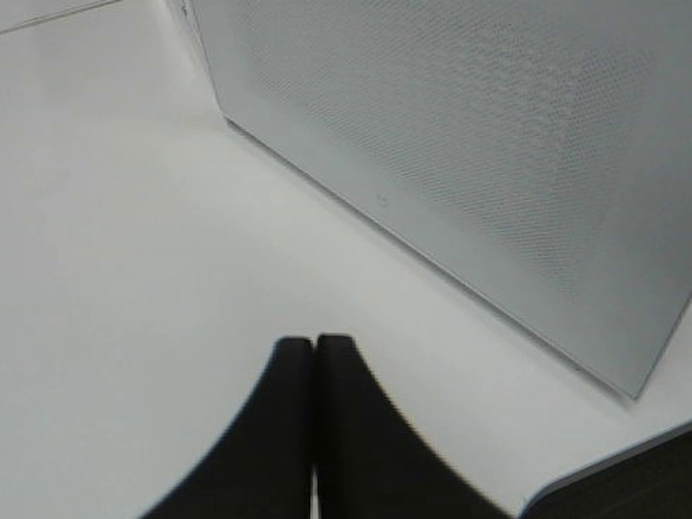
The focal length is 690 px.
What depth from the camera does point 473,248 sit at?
39.7 cm

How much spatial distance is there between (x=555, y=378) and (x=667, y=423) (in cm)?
5.7

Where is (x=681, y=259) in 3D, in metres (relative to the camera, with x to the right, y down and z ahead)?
(0.136, -0.001, 0.290)

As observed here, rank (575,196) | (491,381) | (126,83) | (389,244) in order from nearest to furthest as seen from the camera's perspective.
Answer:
(575,196) → (491,381) → (389,244) → (126,83)

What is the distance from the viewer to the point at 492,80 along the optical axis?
30.5 centimetres

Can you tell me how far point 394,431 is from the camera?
8.8 centimetres

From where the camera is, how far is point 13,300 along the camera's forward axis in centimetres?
45.3

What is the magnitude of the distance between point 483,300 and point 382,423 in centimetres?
34.7

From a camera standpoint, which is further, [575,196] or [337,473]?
[575,196]

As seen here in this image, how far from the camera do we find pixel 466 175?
359mm

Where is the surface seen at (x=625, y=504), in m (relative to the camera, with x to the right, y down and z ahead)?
(0.408, 0.356, 1.073)

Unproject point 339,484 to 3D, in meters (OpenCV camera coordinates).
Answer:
(-0.001, 0.025, 0.080)

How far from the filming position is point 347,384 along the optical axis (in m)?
0.100

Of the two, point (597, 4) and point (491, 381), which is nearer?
point (597, 4)

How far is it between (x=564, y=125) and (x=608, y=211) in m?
0.043

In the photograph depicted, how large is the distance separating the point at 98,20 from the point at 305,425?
2.179 feet

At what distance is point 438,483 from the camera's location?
0.251 feet

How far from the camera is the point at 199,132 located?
0.543 m

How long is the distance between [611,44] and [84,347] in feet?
1.111

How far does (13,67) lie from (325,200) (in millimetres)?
347

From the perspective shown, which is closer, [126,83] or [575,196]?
[575,196]

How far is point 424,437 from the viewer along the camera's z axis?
0.379 m

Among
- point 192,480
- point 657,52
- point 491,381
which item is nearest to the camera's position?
point 192,480
